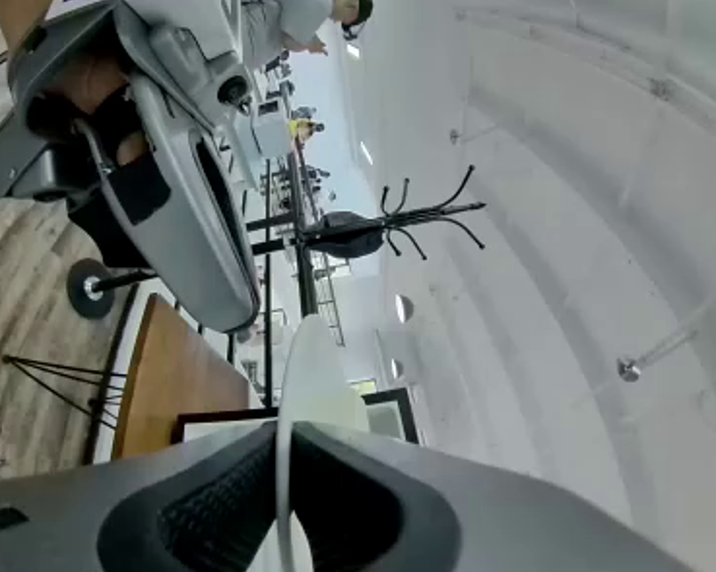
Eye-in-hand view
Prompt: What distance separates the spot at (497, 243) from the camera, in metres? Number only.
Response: 4.201

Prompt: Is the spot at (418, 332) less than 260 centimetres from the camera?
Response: no

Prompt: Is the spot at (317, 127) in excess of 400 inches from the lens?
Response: no

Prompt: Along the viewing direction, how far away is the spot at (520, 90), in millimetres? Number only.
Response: 3038

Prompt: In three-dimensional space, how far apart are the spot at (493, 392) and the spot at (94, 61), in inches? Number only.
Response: 213.1

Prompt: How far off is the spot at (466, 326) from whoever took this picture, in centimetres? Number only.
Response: 501.3

